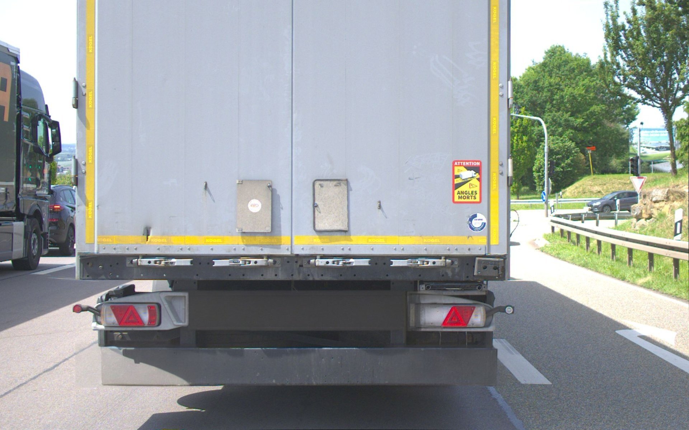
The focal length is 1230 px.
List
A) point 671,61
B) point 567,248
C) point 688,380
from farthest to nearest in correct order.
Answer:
point 671,61, point 567,248, point 688,380

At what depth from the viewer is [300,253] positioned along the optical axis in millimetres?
7131

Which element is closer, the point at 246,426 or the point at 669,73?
the point at 246,426

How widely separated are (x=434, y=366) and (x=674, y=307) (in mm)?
10682

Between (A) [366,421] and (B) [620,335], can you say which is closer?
(A) [366,421]

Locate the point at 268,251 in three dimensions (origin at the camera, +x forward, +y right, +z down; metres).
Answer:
(7.07, -0.43, 0.23)

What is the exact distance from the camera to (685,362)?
1134 cm

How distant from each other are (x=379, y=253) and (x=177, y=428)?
174cm

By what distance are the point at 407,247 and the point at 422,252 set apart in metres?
0.10

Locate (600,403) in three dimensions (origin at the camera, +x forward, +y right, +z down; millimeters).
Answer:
(9055, 1899, 1411)

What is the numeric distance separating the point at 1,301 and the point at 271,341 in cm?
962

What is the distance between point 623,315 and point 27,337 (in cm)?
751

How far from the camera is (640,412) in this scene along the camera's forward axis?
8.76m

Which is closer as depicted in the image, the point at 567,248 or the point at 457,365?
the point at 457,365

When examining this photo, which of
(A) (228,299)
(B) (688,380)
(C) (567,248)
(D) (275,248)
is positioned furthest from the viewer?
(C) (567,248)

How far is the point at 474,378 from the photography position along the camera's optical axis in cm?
717

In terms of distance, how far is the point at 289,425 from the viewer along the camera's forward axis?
26.4ft

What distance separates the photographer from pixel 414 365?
717 cm

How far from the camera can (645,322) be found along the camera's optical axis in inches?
588

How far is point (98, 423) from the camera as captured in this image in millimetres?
7728

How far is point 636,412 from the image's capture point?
28.8ft

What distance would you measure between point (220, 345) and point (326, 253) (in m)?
1.25

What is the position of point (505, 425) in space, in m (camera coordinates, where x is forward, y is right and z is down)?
(7.68, 1.02, 1.34)
